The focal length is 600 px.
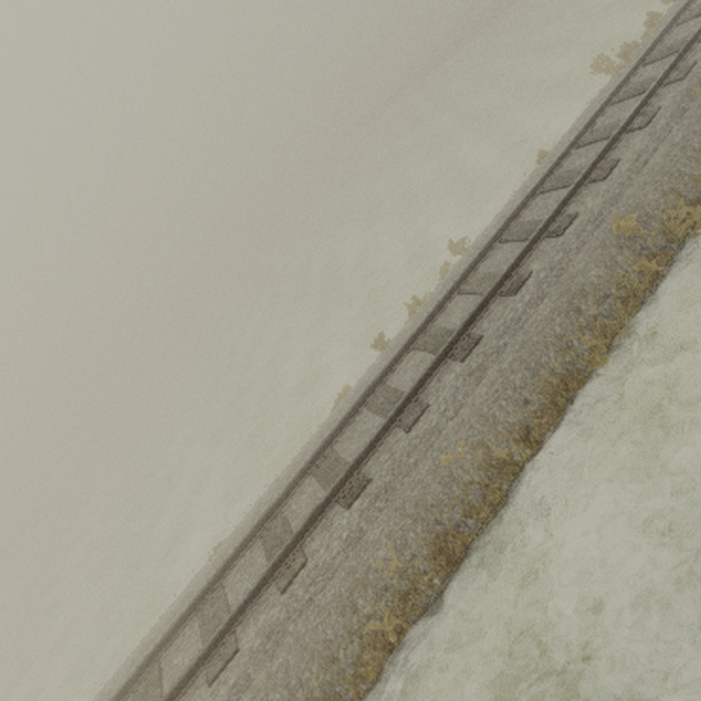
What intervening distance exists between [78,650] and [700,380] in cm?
1790

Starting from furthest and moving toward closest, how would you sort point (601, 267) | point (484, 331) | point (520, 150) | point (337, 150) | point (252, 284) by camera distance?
point (337, 150) > point (252, 284) > point (520, 150) > point (484, 331) > point (601, 267)

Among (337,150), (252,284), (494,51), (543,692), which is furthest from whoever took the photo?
(337,150)

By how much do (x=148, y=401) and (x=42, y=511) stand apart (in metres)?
8.20

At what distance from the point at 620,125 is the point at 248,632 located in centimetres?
1054

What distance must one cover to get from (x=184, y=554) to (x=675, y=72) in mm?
16590

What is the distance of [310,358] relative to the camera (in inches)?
841

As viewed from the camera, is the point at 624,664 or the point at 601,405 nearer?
the point at 624,664

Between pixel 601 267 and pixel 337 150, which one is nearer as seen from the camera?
pixel 601 267

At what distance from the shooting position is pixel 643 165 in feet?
31.7

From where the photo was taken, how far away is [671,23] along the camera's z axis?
1255cm

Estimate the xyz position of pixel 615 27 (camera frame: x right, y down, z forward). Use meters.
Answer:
(9.75, -11.97, 20.10)

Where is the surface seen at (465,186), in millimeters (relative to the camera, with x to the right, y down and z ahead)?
(4218, -6034, 21091)

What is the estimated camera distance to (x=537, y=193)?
469 inches

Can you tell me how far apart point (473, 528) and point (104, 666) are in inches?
483

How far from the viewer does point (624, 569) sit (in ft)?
21.5

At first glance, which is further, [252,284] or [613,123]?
[252,284]

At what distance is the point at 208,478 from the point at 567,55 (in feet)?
68.0

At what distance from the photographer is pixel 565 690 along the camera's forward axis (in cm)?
626

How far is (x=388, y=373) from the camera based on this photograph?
11.4 meters
